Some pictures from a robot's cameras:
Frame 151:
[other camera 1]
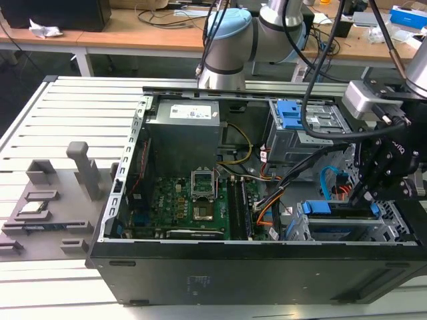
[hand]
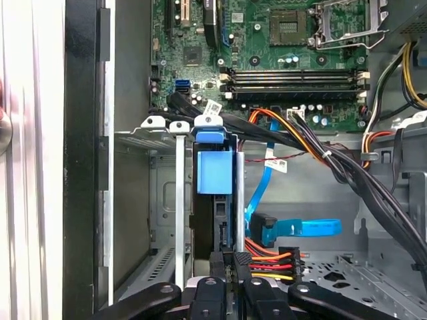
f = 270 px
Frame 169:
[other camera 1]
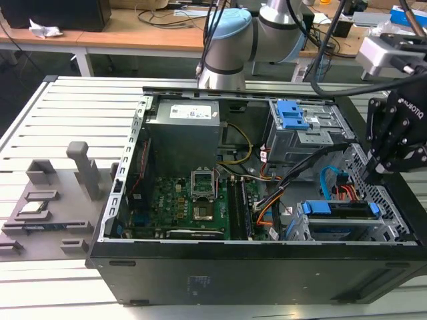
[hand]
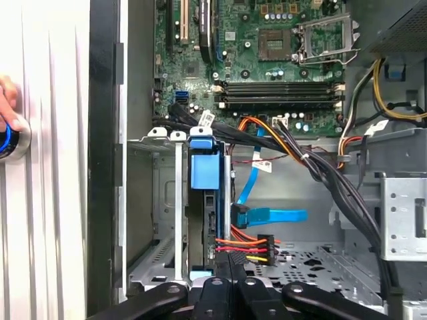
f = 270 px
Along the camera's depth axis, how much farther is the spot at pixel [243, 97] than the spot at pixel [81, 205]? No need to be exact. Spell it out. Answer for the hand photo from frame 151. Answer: One hundred thirty-seven millimetres.
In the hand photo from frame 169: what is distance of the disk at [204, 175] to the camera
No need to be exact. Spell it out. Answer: Two hundred four millimetres.
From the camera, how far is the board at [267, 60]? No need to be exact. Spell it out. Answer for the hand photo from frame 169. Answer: Three hundred forty-three millimetres.
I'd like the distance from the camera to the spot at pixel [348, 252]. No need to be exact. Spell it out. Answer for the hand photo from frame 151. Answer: Three hundred eleven millimetres.
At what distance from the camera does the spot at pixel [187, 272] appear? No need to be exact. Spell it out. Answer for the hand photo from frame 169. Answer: Two hundred nine millimetres.
